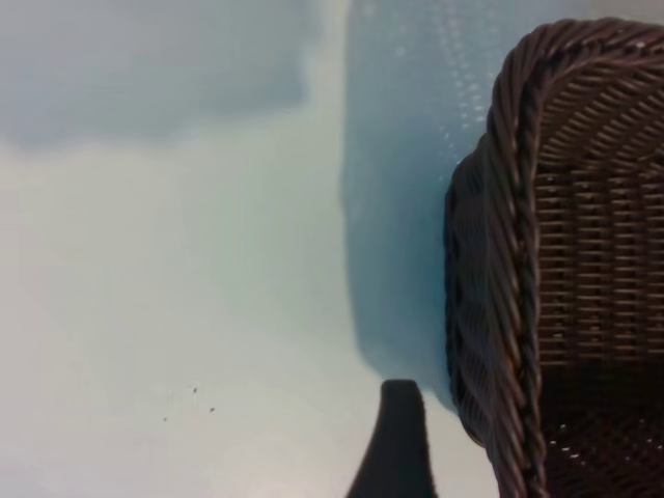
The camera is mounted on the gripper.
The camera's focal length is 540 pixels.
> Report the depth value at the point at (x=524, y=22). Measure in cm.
31.1 cm
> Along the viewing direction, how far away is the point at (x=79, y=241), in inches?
10.4 in
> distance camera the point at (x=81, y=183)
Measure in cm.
26.3 cm
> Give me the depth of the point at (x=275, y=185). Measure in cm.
28.6 cm
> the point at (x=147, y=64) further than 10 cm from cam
Yes
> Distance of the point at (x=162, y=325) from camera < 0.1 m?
No
